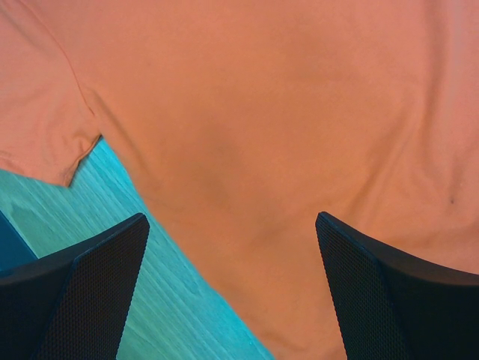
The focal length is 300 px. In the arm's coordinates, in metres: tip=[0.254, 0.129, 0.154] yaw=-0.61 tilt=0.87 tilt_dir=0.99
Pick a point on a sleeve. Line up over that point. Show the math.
Sleeve: at (49, 129)
Where the gripper would land: (241, 201)
Gap right in the picture ~ -0.195 m
Gap up in the picture ~ 0.075 m
Picture right, in the arm's axes = (cos(yaw), sin(yaw)) = (cos(-0.61), sin(-0.61)) = (0.820, -0.573)
Picture up, in the arm's axes = (-sin(yaw), cos(yaw)) = (0.573, 0.820)
Move = gap right * picture right + gap up * picture up = -0.195 * (0.820, -0.573) + 0.075 * (0.573, 0.820) = (-0.117, 0.173) m
New position = tip + move = (0.254, 0.129) + (-0.117, 0.173) = (0.137, 0.302) m
Length of the move = sqrt((-0.117)**2 + 0.173**2) = 0.209 m
Lined up before moving (within 0.02 m)? 0.209 >= 0.02, so no
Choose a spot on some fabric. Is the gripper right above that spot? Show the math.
Fabric: at (251, 116)
Where the gripper would land: (241, 201)
Gap right in the picture ~ 0.011 m
Gap up in the picture ~ 0.082 m
Picture right, in the arm's axes = (cos(yaw), sin(yaw)) = (cos(-0.61), sin(-0.61)) = (0.820, -0.573)
Picture up, in the arm's axes = (-sin(yaw), cos(yaw)) = (0.573, 0.820)
Move = gap right * picture right + gap up * picture up = 0.011 * (0.820, -0.573) + 0.082 * (0.573, 0.820) = (0.056, 0.061) m
New position = tip + move = (0.254, 0.129) + (0.056, 0.061) = (0.310, 0.190) m
Length of the move = sqrt(0.056**2 + 0.061**2) = 0.083 m
Lined up (within 0.02 m)? 0.083 >= 0.02, so no
